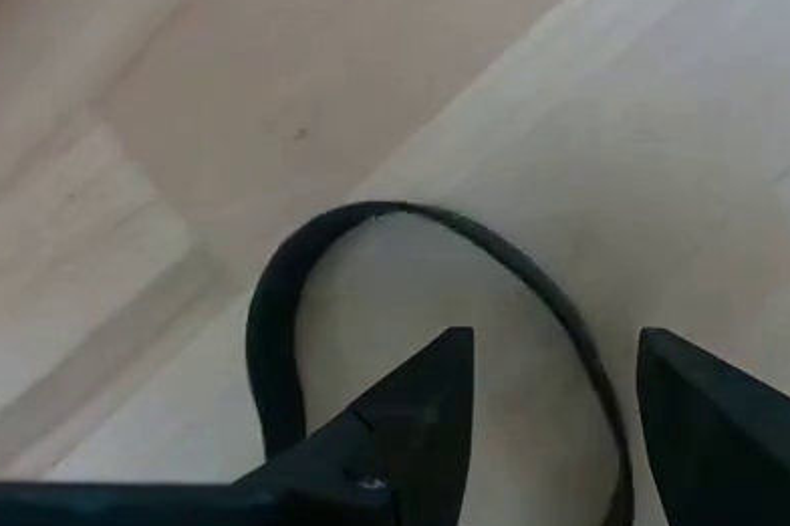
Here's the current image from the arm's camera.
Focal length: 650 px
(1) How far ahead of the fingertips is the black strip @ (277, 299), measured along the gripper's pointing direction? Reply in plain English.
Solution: I'd say 1.0cm.
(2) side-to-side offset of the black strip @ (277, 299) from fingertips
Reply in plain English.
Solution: Probably 4.6cm to the left.
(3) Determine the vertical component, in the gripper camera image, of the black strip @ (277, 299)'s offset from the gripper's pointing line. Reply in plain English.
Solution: About 0.6cm up.
